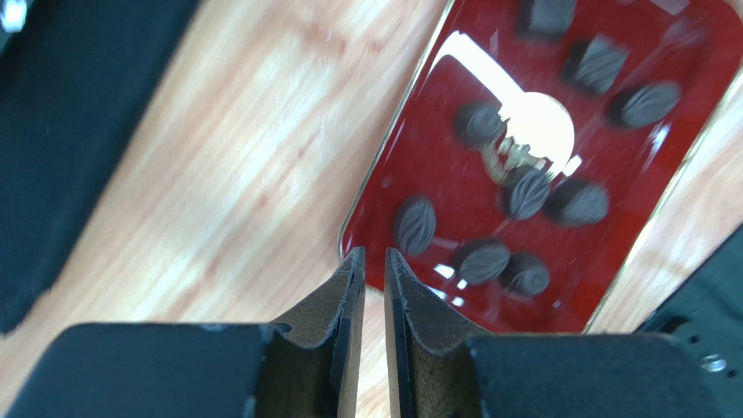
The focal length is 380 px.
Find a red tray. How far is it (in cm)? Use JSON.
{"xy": [680, 35], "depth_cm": 22.3}
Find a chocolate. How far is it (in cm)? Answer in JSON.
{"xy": [414, 228], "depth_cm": 22.5}
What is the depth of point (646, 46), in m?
0.223
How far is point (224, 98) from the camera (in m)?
0.220
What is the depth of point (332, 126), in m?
0.226
